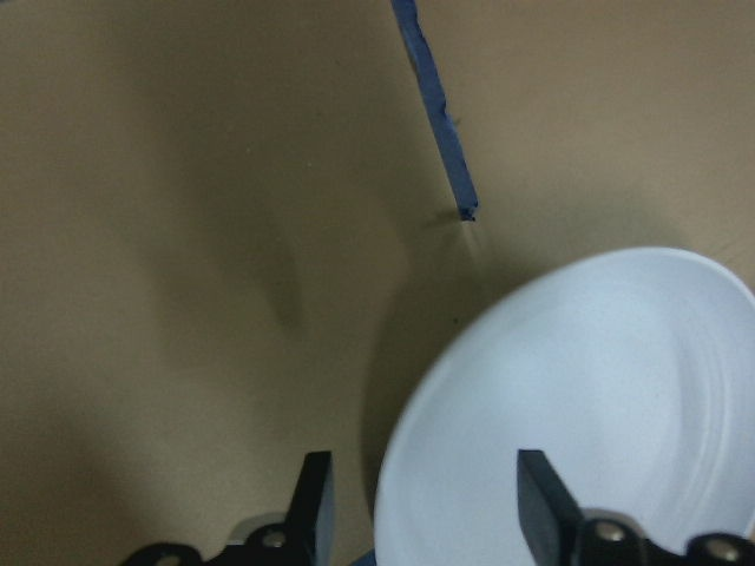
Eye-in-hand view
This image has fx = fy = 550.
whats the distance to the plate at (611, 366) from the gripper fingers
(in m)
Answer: 0.144 m
